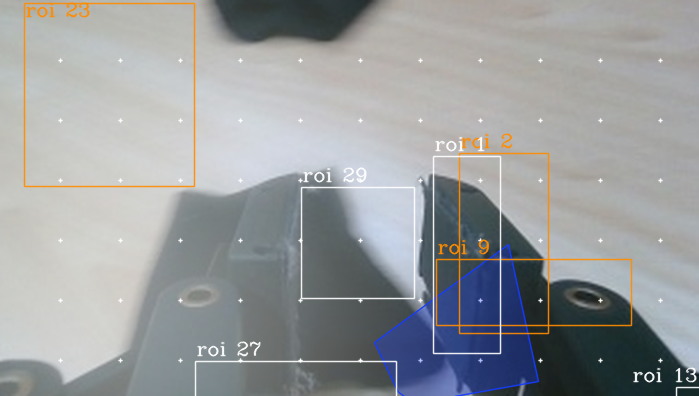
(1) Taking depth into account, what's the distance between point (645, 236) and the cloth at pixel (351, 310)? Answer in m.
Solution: About 0.108 m.
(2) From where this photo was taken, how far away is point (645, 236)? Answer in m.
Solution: The camera is 0.185 m from point (645, 236).
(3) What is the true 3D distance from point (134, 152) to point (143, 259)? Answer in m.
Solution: Roughly 0.060 m.
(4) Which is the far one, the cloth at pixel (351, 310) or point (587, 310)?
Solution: The cloth at pixel (351, 310) is further.
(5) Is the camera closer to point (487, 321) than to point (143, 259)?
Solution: yep
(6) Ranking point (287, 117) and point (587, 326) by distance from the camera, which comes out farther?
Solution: point (287, 117)
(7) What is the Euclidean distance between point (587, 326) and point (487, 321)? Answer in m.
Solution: Looks like 0.015 m.
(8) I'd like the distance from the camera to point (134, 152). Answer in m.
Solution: I'd say 0.224 m.
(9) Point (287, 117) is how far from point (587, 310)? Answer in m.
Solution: Just about 0.178 m.
